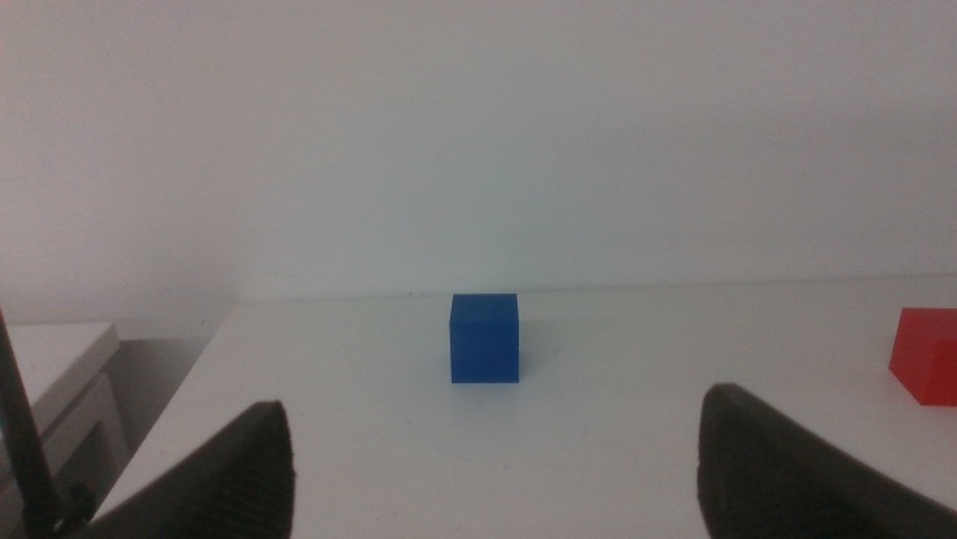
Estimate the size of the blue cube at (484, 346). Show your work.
Real span ≈ 7.0 cm
Edge pixels: (484, 294), (484, 382)
Apparent span = 382 − 294 = 88 px
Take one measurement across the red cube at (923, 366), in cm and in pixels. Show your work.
Real span ≈ 6.6 cm
Edge pixels: (923, 309), (923, 404)
Apparent span = 404 − 309 = 95 px
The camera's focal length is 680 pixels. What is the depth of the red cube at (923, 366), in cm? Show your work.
Distance from the camera = focal length × real span ÷ apparent span = 680 × 6.6 ÷ 95 = 47.2 cm
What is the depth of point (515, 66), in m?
0.569
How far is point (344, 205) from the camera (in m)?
0.613
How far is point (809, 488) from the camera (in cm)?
8.4
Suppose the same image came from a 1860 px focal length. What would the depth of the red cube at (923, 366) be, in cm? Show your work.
Distance from the camera = focal length × real span ÷ apparent span = 1860 × 6.6 ÷ 95 = 129.2 cm
